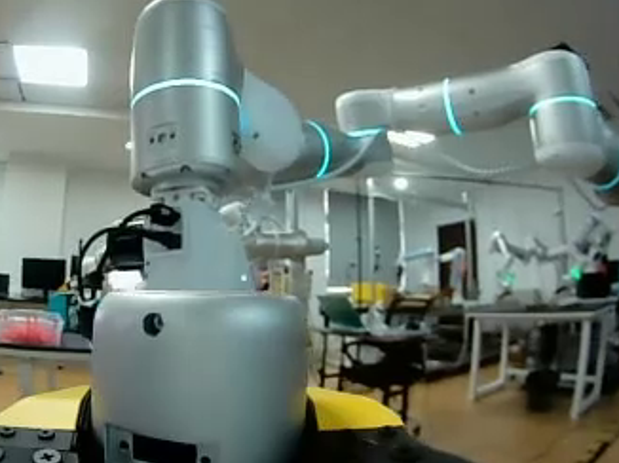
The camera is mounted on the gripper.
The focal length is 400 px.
What's the depth of the surface at column 452, row 441 in this frame?
[A] 4.1 metres
[B] 2.2 metres
Answer:
[B]
Less than 5.5 metres from the camera: is that where the surface at column 240, row 37 is?
[A] Yes
[B] No
Answer:
[A]
Which has the lower depth value, the surface at column 473, row 391 or the surface at column 164, row 80?
[A] the surface at column 164, row 80
[B] the surface at column 473, row 391
Answer:
[A]
Given 7.4 metres, is the surface at column 73, row 164 nearer the camera than that?
[A] No
[B] Yes
Answer:
[B]
Of the two, the surface at column 54, row 202 and the surface at column 112, row 33, which one is farther back?
[A] the surface at column 112, row 33
[B] the surface at column 54, row 202
Answer:
[B]
I need the actual distance from the surface at column 164, row 80 to the surface at column 54, row 202, not the on-screen one.
[A] 10.2 metres
[B] 4.7 metres
Answer:
[B]
